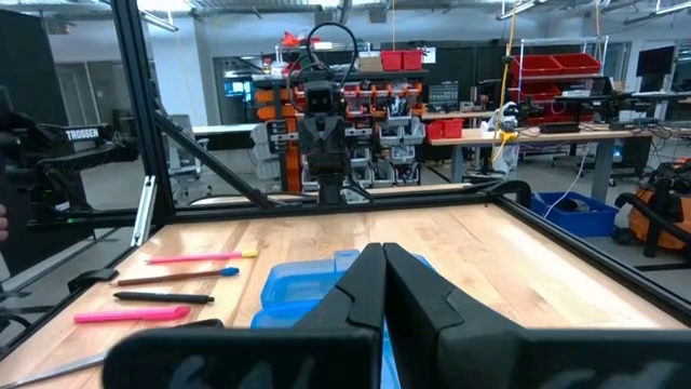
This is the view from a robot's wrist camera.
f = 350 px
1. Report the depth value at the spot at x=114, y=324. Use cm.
41.1 centimeters
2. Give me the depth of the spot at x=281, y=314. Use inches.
15.9 inches
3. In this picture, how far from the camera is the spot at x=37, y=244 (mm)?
2299 millimeters
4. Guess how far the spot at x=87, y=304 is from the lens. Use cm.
45.6 centimeters
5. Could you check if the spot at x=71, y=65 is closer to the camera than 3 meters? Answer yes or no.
No
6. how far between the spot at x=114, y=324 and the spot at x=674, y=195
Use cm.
271.0 centimeters
